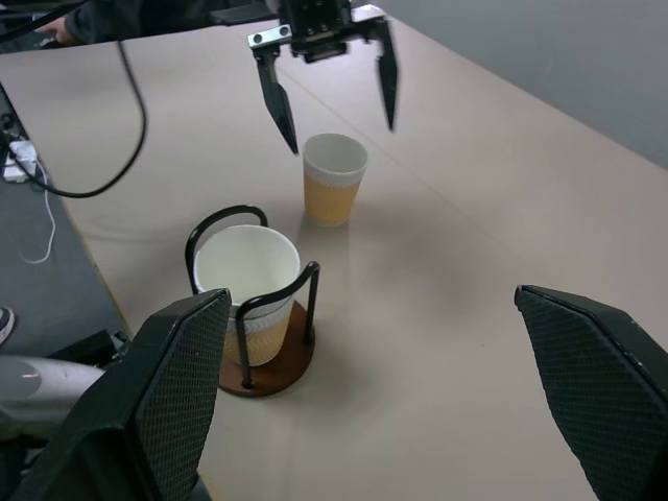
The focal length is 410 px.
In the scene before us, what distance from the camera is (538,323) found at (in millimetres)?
95

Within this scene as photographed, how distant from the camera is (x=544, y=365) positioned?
94 mm

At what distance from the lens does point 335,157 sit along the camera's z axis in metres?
0.446

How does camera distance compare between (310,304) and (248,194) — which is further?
(248,194)

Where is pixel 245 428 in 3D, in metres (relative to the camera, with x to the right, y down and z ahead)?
(-0.062, 0.132, 0.307)

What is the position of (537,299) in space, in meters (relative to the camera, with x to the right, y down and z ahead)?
(0.049, 0.011, 0.096)

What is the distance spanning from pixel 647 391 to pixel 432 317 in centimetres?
34.3

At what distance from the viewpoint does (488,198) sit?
533 millimetres

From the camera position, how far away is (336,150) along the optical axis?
44.2 cm

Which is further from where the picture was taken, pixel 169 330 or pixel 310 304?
pixel 310 304

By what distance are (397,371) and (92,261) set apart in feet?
0.980

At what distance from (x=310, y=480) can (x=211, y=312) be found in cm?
25.4

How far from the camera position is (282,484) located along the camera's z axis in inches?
11.40

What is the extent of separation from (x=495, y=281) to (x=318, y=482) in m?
0.274

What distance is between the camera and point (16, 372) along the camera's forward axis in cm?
45.7

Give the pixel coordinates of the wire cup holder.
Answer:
[264,361]

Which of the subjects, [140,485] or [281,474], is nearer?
[140,485]

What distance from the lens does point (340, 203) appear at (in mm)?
434

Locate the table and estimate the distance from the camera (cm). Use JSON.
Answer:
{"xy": [470, 208], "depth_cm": 51.4}
